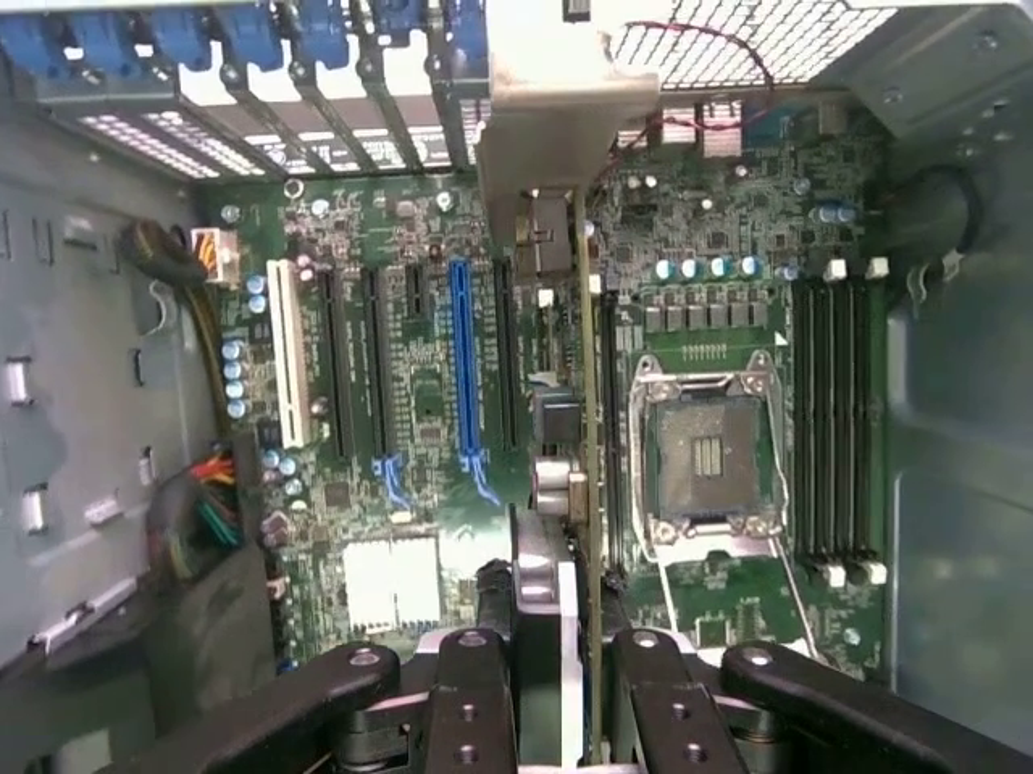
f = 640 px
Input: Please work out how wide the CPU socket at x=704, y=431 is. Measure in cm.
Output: 7 cm
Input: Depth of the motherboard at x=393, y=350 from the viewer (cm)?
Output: 30 cm
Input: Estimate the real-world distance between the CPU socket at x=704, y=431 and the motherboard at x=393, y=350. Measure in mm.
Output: 155 mm
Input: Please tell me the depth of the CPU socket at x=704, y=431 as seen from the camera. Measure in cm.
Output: 31 cm
